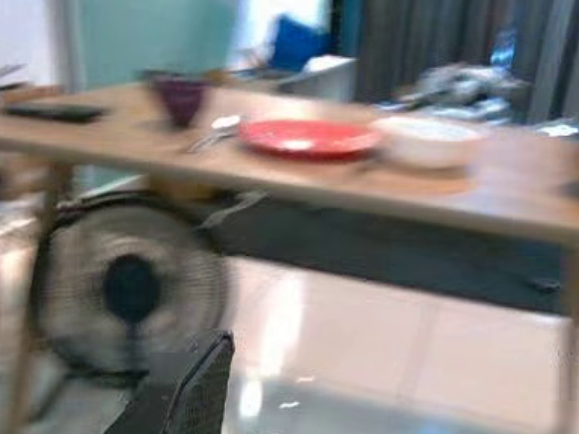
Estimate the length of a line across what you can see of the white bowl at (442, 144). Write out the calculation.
True size: about 14.1 cm
Opposite edges: (382, 141), (477, 147)
Size in the image = sqrt((477 - 382)^2 + (147 - 141)^2) = 95 px
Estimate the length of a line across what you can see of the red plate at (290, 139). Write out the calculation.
True size: about 21.2 cm
Opposite edges: (237, 138), (378, 141)
Size in the image = sqrt((378 - 237)^2 + (141 - 138)^2) = 141 px
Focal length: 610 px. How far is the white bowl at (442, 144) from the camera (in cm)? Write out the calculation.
Distance from the camera = focal length * true size / size in the image = 610 * 14.1 / 95 = 90.5 cm
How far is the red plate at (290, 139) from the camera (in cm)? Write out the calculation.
Distance from the camera = focal length * true size / size in the image = 610 * 21.2 / 141 = 91.7 cm
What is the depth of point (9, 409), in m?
1.022
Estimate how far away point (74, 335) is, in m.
0.962
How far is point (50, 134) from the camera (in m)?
0.860
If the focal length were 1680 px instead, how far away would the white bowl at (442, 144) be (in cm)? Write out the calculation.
Distance from the camera = focal length * true size / size in the image = 1680 * 14.1 / 95 = 249.3 cm
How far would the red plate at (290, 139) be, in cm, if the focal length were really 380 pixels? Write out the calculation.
Distance from the camera = focal length * true size / size in the image = 380 * 21.2 / 141 = 57.1 cm
